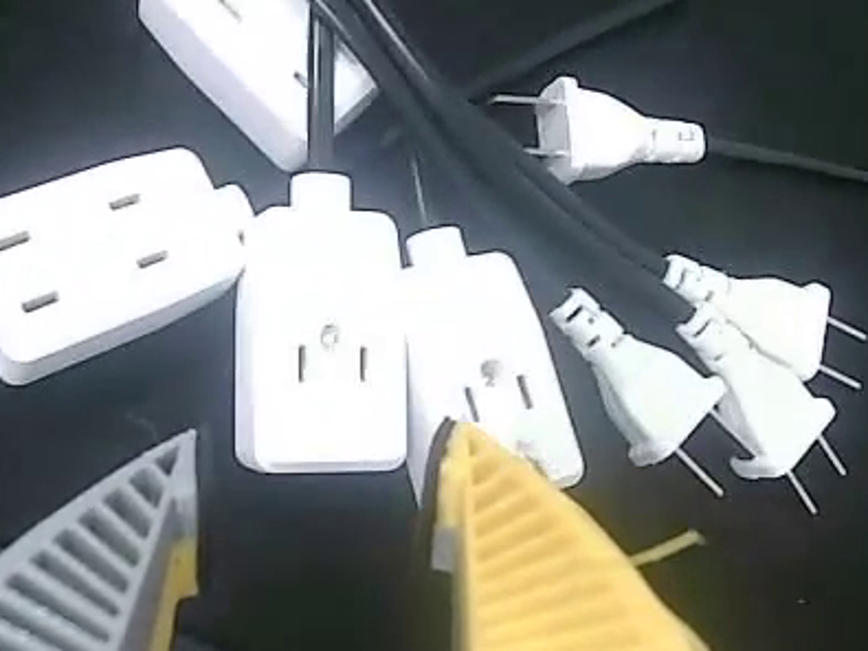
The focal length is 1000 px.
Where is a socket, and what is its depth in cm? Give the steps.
Pixel: (321, 355)
Edges: (320, 172), (320, 471)
Size in the image = 471 − 172 = 299 px
Real size ≈ 5.6 cm
Distance = focal length × real size ÷ size in the image = 1000 × 5.6 ÷ 299 = 18.7 cm
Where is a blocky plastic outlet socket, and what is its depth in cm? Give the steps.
Pixel: (95, 256)
Edges: (72, 174), (139, 334)
Size in the image = √((139 − 72)² + (334 − 174)²) = 173 px
Real size ≈ 3.1 cm
Distance = focal length × real size ÷ size in the image = 1000 × 3.1 ÷ 173 = 17.9 cm
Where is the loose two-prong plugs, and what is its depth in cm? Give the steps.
Pixel: (631, 383)
Edges: (620, 430), (670, 353)
Size in the image = √((670 − 620)² + (430 − 353)²) = 92 px
Real size ≈ 1.9 cm
Distance = focal length × real size ÷ size in the image = 1000 × 1.9 ÷ 92 = 20.7 cm
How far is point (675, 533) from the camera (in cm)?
21.4
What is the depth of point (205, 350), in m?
0.199
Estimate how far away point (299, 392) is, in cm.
17.9
